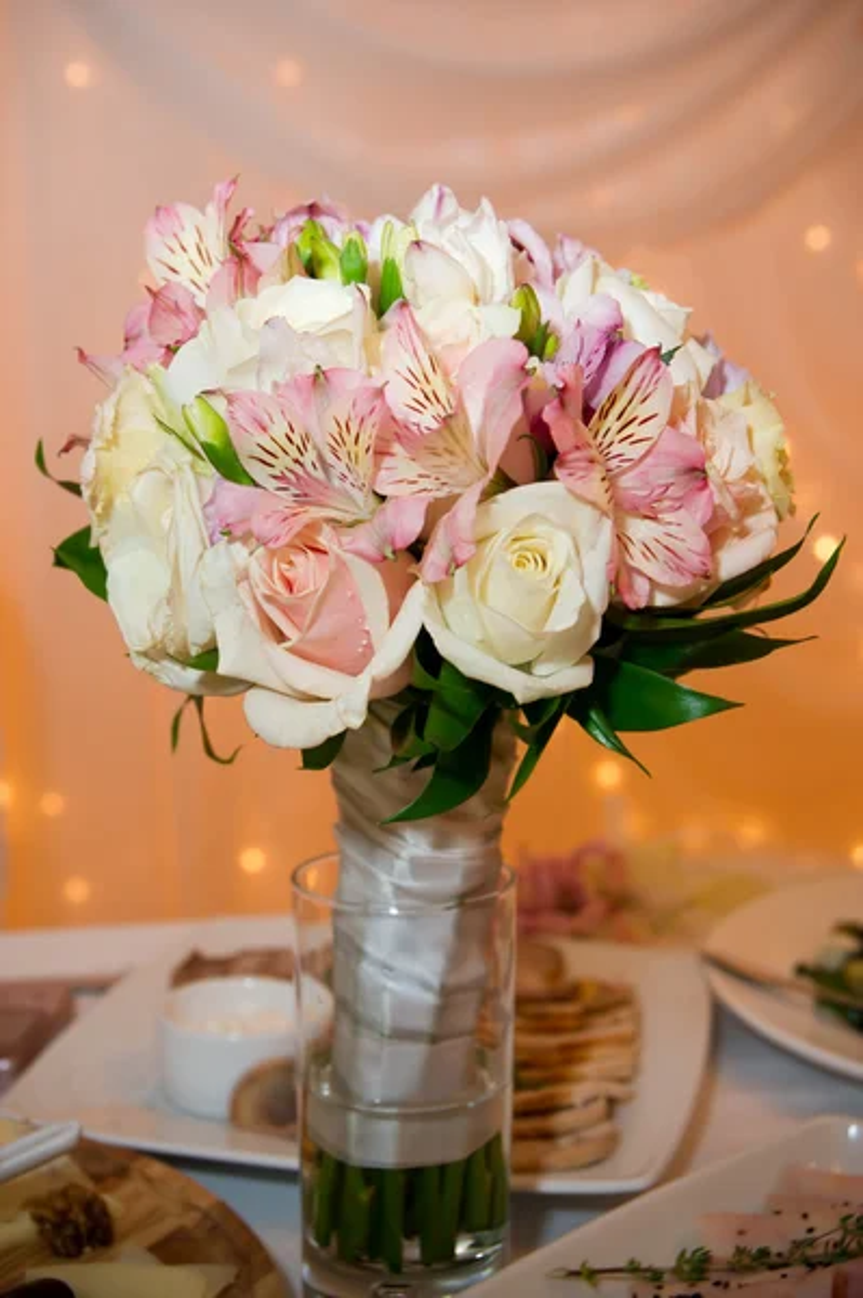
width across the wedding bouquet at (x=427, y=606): 22.7 centimetres.
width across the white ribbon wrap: 5.1 centimetres.
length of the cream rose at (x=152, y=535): 9.9 centimetres.
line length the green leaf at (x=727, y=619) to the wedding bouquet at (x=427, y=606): 10.5 centimetres.
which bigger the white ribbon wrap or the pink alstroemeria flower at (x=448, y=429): The white ribbon wrap.
